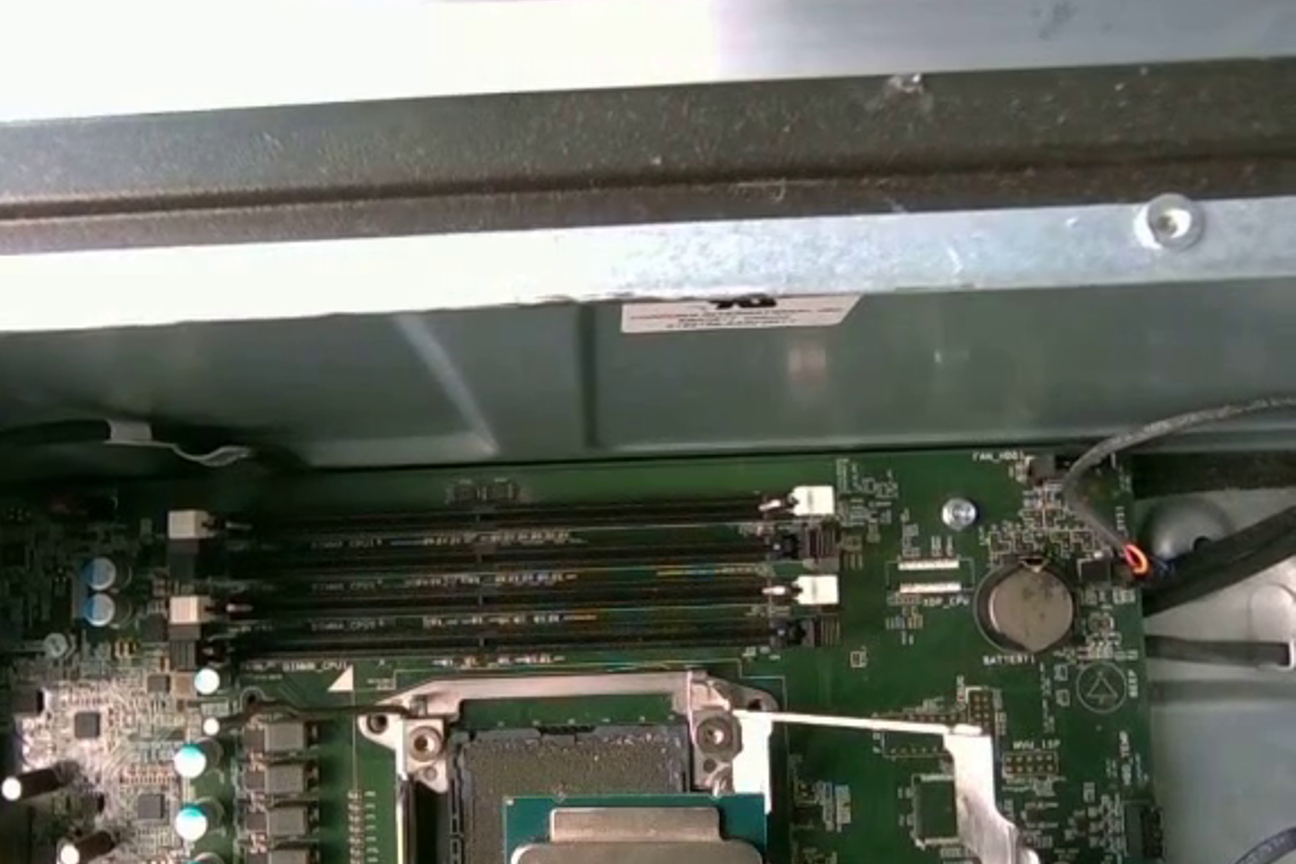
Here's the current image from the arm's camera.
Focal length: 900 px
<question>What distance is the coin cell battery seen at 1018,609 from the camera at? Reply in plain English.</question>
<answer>Looking through the camera, the coin cell battery seen at 1018,609 is about 21.4 cm away.</answer>
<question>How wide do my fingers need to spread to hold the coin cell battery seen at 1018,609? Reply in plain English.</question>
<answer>The real-world width of the coin cell battery seen at 1018,609 is close to 2.3 cm.</answer>
